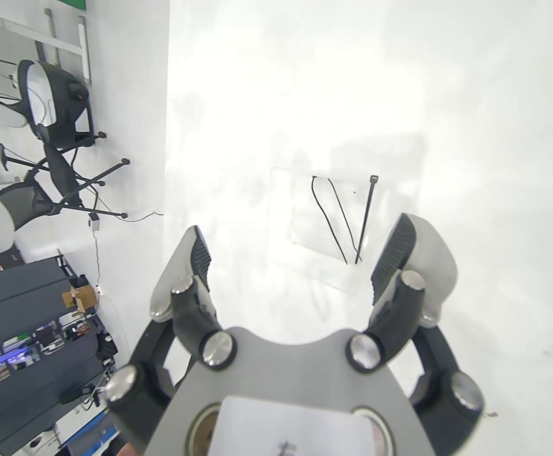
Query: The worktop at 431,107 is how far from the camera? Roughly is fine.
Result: The worktop at 431,107 sits about 14 centimeters away.
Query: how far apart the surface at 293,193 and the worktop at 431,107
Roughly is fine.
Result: The distance is about 13 centimeters.
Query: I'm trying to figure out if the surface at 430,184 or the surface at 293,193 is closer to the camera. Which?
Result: I'd say the surface at 430,184.
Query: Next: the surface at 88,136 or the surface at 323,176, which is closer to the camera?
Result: The surface at 323,176 is the nearer one.
